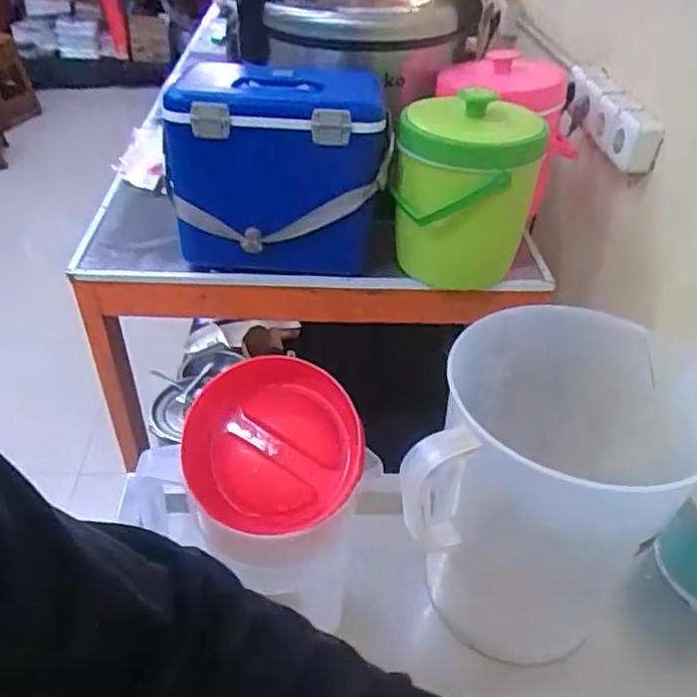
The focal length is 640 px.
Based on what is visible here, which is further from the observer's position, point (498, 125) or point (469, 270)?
point (469, 270)

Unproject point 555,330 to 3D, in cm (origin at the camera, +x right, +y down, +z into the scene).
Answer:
(17.3, -1.5, 54.4)

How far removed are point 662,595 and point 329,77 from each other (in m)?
0.81

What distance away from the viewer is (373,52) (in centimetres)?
112.6

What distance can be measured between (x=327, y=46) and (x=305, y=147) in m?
0.29

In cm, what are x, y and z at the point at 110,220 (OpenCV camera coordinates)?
(-45.4, -24.5, 122.5)

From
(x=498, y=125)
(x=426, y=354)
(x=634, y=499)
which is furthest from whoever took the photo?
(x=426, y=354)

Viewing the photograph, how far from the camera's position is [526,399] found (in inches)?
23.28

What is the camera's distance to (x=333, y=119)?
92.0 centimetres

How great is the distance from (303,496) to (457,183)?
0.60m

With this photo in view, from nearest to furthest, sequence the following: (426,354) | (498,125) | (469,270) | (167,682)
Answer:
(167,682) < (498,125) < (469,270) < (426,354)

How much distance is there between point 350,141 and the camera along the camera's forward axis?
3.047ft

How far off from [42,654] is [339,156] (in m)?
0.77

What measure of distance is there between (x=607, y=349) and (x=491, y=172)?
0.44 m

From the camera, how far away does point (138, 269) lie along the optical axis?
1.06 m

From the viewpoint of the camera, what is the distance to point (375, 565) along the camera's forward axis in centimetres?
64.4

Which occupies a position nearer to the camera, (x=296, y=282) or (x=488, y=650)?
(x=488, y=650)

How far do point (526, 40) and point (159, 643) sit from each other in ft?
5.05

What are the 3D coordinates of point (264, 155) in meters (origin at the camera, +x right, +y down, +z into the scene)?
(-0.125, -0.287, 0.960)

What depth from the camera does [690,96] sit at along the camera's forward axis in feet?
2.92

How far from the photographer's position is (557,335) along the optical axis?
0.55m

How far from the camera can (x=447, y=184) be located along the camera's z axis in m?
0.93

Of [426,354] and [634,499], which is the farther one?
[426,354]
